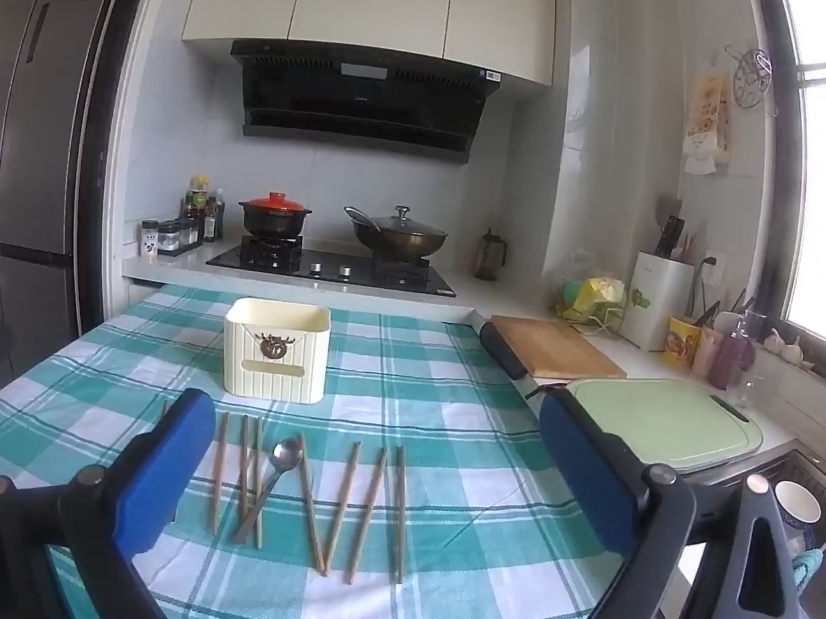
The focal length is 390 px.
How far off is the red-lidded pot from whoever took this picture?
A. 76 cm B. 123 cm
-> B. 123 cm
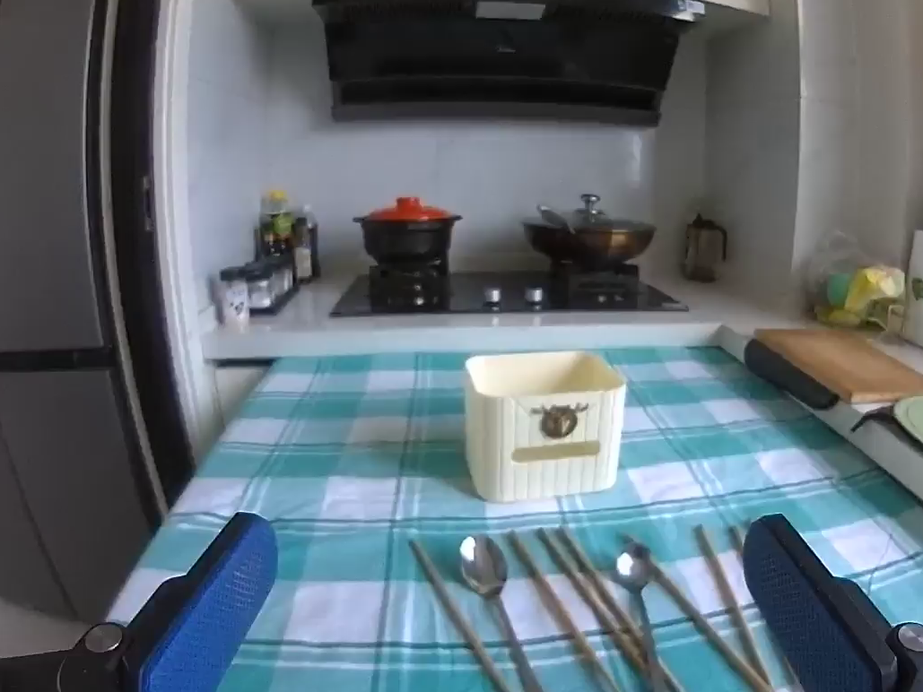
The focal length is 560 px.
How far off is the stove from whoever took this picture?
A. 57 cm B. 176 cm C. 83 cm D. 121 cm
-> D. 121 cm
